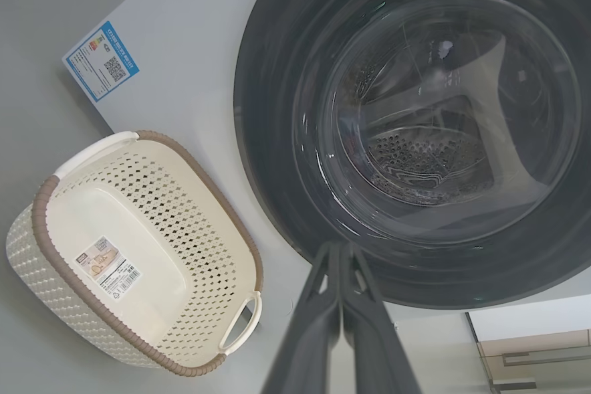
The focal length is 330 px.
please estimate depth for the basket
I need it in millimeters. About 443 millimeters.
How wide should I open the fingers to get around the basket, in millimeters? About 278 millimeters across.
